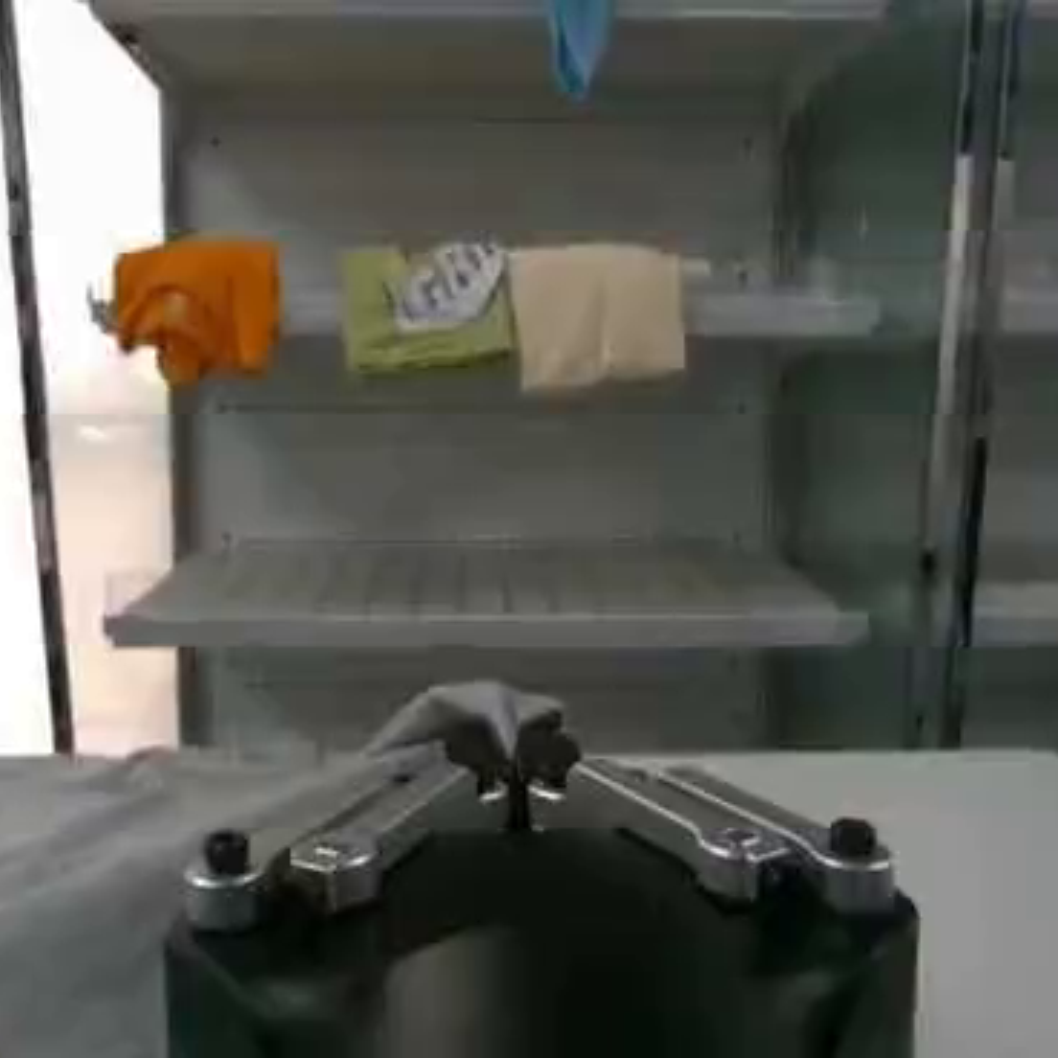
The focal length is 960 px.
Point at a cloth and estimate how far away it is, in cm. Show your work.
Position in the image: (599, 294)
Edges: (515, 321), (679, 310)
Apparent size = √((679 − 515)² + (321 − 310)²) = 164 px
Actual size ≈ 18.3 cm
Depth = focal length × actual size ÷ apparent size = 960 × 18.3 ÷ 164 = 107.1 cm
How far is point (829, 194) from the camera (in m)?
1.268
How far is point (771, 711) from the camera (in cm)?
148.3
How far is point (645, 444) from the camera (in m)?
1.465
